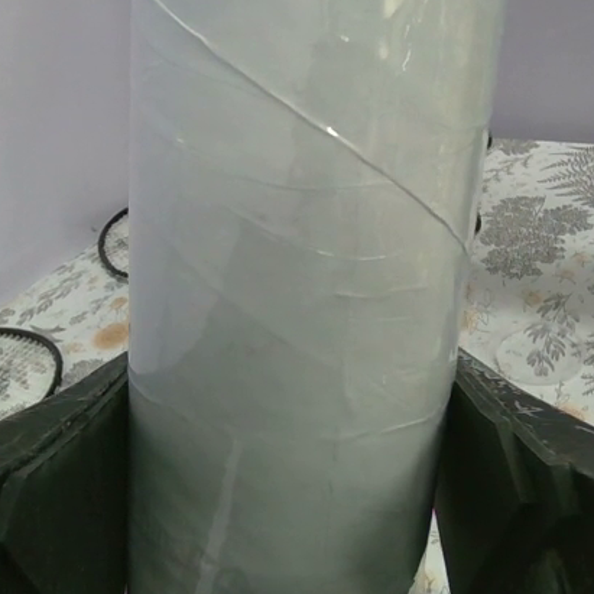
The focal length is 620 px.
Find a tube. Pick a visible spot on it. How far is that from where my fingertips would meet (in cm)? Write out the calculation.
Where the fingertips would meet: pixel (296, 355), depth ≈ 14.9 cm
Tube: pixel (317, 31), depth ≈ 7.8 cm
Forward = object depth - fingertip depth = 7.8 - 14.9 = -7.1 cm
Right of the fingertips ≈ 0.4 cm
Down from the fingertips ≈ -5.0 cm
Straight-line distance = √(forward² + right² + down²) = √((-7.1)² + 0.4² + (-5.0)²) = 8.7 cm
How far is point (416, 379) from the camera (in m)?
0.098
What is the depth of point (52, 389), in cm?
54.8
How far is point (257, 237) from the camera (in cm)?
8.5
